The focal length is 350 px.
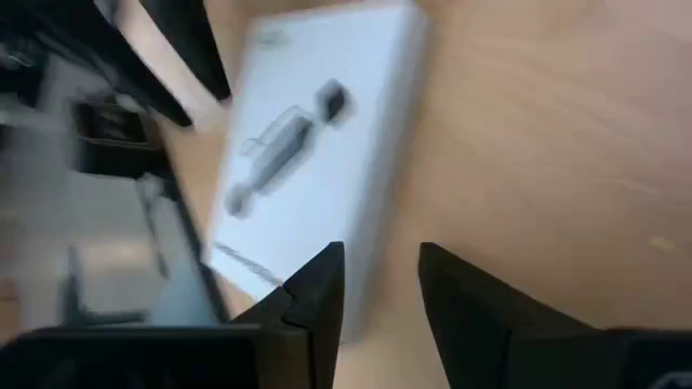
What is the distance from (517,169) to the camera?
0.10 m

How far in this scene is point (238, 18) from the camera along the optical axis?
19.5cm

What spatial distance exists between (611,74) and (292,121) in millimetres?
100

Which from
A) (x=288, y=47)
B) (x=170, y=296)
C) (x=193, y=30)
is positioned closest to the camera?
(x=288, y=47)

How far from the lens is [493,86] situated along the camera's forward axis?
0.10m

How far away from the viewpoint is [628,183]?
0.08m

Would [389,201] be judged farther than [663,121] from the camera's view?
Yes

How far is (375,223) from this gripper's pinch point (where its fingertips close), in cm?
1.5

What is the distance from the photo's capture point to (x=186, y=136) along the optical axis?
0.743ft

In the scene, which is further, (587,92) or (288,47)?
(288,47)

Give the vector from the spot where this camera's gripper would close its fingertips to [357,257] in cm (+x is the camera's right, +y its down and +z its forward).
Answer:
(-0.7, 0.2, 0.9)

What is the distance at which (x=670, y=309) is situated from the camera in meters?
0.07

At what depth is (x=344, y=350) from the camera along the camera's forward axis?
0.13 m

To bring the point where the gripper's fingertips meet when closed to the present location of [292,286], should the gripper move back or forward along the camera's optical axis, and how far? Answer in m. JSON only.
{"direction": "back", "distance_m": 0.035}

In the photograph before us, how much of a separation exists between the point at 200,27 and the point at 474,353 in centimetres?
18.0

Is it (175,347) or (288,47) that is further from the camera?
(288,47)

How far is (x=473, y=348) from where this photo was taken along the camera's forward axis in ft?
0.23

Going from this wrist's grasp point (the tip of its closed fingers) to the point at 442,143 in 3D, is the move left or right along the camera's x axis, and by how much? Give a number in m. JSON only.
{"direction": "right", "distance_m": 0.020}

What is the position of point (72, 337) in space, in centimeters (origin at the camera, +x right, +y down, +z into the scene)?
(-2.8, 1.4, 3.5)

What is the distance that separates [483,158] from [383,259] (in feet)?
0.16

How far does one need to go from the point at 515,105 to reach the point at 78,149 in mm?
233

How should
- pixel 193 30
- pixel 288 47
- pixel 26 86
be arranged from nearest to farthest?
1. pixel 288 47
2. pixel 193 30
3. pixel 26 86

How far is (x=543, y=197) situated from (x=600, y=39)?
0.134ft

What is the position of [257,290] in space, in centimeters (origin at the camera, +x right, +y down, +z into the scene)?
(-3.7, 3.8, 14.3)

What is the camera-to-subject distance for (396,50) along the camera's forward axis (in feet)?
0.35

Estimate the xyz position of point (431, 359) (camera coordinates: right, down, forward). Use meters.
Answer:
(0.027, 0.051, 0.109)

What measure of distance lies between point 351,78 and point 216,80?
0.311 feet
